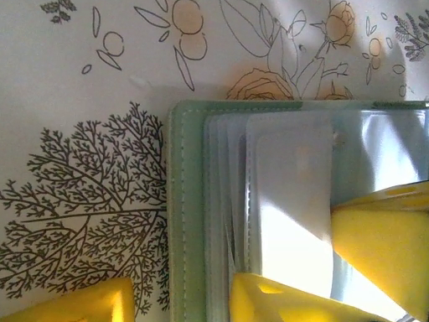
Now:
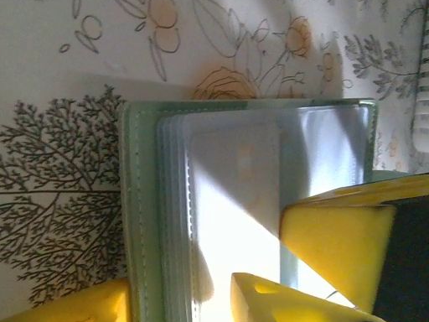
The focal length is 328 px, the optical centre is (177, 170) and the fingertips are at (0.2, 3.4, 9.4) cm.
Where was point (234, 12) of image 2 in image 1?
[265, 8]
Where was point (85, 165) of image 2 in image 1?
[115, 186]
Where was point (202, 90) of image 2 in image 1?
[234, 95]
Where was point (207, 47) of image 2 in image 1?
[237, 49]
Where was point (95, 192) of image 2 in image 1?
[125, 212]
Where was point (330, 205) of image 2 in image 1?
[380, 207]
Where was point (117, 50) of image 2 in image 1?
[141, 64]
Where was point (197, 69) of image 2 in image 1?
[227, 74]
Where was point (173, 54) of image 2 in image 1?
[200, 61]
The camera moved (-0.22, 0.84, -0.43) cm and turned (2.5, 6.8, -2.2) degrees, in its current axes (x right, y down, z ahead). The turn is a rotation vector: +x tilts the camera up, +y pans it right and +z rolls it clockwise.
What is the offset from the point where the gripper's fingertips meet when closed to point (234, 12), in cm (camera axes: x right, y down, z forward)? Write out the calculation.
In image 1: (265, 8)
Lens distortion: small
With the camera's turn undone = (265, 8) rotated by (-2.5, -6.8, 2.2) degrees = (229, 32)
Shift in y = 32 - 12 = 20 px
Pixels from centre = 32 - 170 = -138 px
Depth = (focal length × move down - pixels from centre × move ahead) / shift = (328 × 0.84 - (-138) × (-0.43)) / 20 = (275.52 - 59.34) / 20 = 216.18 / 20 = 10.8 cm
Right of the camera = (x - centre x) × depth / focal length = (234 - 177) × 10.8 / 328 = 1.9 cm
Down from the camera = (y - centre y) × depth / focal length = (12 - 170) × 10.8 / 328 = -5.2 cm
From the fingertips = (right, down, depth) - fingertips = (1.9, -5.2, 10.8) - (0.2, 3.4, 9.4) = (1.7, -8.6, 1.4) cm
If I closed now, would that point be between the fingertips? no
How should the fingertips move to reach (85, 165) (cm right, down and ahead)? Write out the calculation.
In image 1: (115, 186)
Lens distortion: small
With the camera's turn undone = (115, 186) rotated by (-2.5, -6.8, 2.2) degrees = (72, 198)
Shift in y = 198 - 165 = 33 px
Pixels from centre = 198 - 170 = 28 px
Depth = (focal length × move down - pixels from centre × move ahead) / shift = (328 × 0.84 - 28 × (-0.43)) / 33 = (275.52 - (-12.04)) / 33 = 287.56 / 33 = 8.7 cm
Right of the camera = (x - centre x) × depth / focal length = (85 - 177) × 8.7 / 328 = -2.4 cm
Down from the camera = (y - centre y) × depth / focal length = (165 - 170) × 8.7 / 328 = -0.1 cm
From the fingertips = (right, down, depth) - fingertips = (-2.4, -0.1, 8.7) - (0.2, 3.4, 9.4) = (-2.6, -3.5, -0.7) cm
If I closed now, would that point be between the fingertips? no
